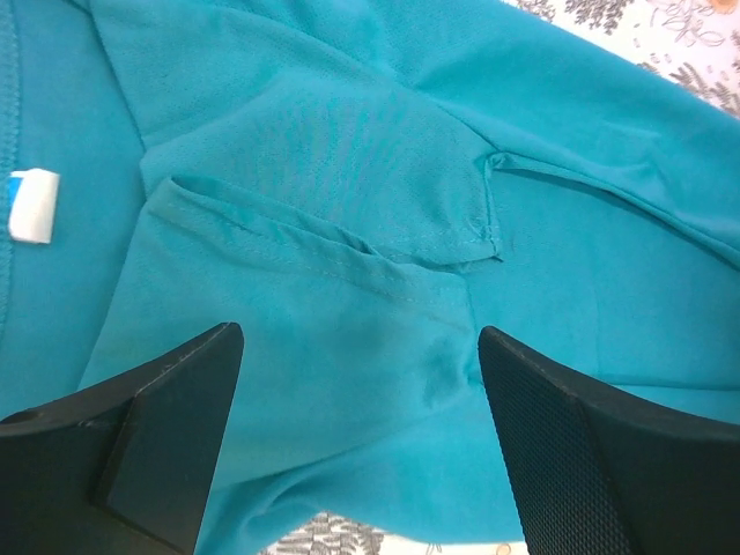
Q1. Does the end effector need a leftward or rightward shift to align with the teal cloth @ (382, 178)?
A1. right

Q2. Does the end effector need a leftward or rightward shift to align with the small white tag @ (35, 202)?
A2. left

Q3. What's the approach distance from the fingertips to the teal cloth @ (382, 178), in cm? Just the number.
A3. 7.9

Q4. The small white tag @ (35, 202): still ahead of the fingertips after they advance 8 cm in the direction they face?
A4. no

